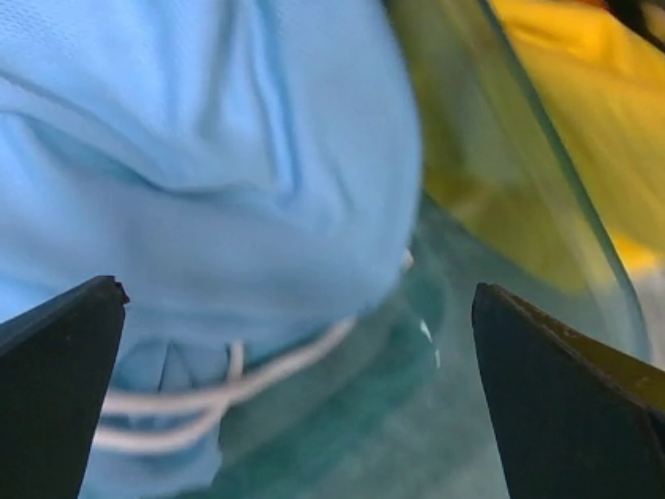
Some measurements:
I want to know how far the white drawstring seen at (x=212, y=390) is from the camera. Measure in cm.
21.6
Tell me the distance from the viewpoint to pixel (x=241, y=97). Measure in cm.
16.9
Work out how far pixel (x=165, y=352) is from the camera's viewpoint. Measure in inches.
8.1
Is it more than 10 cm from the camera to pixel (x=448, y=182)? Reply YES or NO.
YES
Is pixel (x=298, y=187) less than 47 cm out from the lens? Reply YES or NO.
YES
